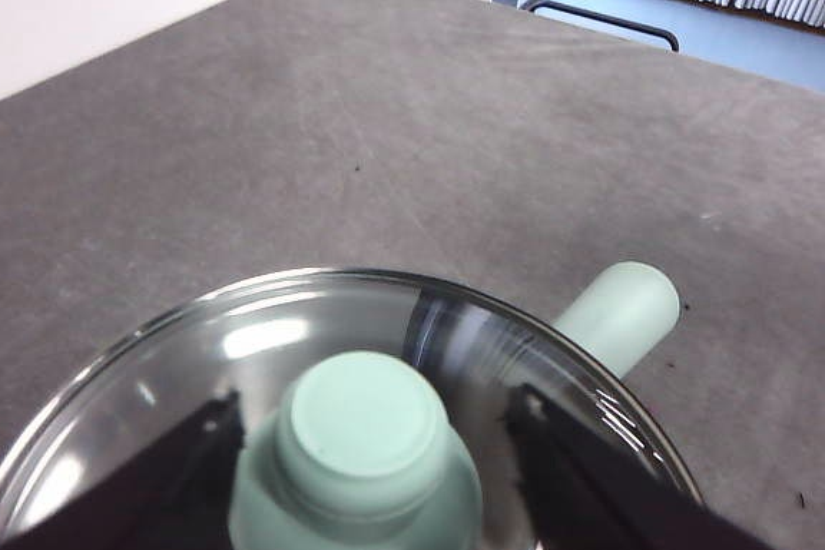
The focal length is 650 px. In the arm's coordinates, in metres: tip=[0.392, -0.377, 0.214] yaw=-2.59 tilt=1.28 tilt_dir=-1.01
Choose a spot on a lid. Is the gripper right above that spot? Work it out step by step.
Lid: at (249, 335)
Spot straight below the gripper: (382, 407)
Offset right in the picture ≈ -0.038 m
Offset up in the picture ≈ 0.053 m
Picture right, in the arm's axes = (cos(yaw), sin(yaw)) = (cos(-2.59), sin(-2.59)) = (-0.852, -0.524)
Picture up, in the arm's axes = (-sin(yaw), cos(yaw)) = (0.524, -0.852)
Move = offset right * picture right + offset up * picture up = -0.038 * (-0.852, -0.524) + 0.053 * (0.524, -0.852) = (0.060, -0.025) m
New position = tip + move = (0.392, -0.377) + (0.060, -0.025) = (0.452, -0.402) m
Distance to move = sqrt(0.060^2 + (-0.025)^2) = 0.065 m
Lined up (within 0.02 m)? 0.065 >= 0.02, so no
